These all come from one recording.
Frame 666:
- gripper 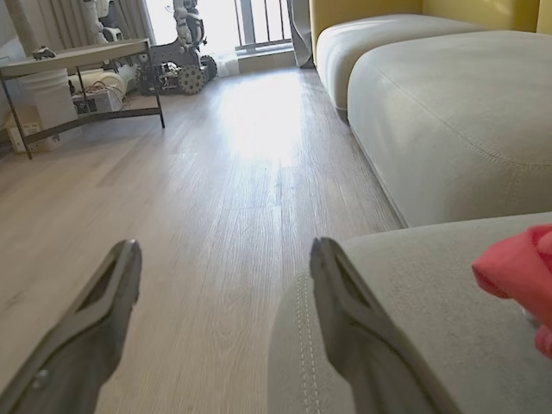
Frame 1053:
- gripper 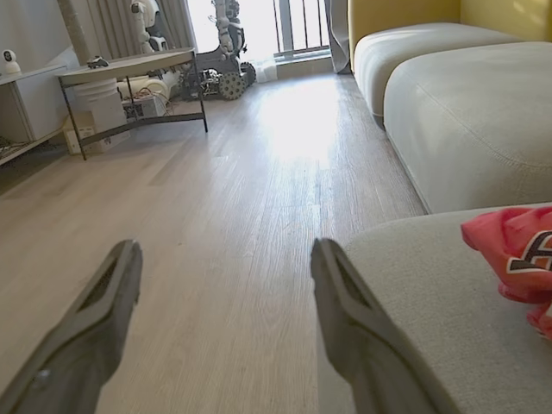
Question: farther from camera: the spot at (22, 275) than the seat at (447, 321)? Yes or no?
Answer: yes

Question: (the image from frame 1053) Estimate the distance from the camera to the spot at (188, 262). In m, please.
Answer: 1.17 meters

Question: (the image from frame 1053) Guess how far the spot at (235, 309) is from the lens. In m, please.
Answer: 0.96 meters

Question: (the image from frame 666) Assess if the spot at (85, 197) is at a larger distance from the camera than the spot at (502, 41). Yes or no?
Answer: yes

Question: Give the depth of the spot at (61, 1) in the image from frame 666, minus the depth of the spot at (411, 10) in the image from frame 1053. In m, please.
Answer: 0.49 meters

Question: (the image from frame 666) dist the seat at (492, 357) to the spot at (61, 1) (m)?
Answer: 3.85 meters

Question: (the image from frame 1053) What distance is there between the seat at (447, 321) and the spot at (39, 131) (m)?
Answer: 2.29 meters

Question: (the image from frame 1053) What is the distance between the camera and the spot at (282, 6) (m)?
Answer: 3.79 meters

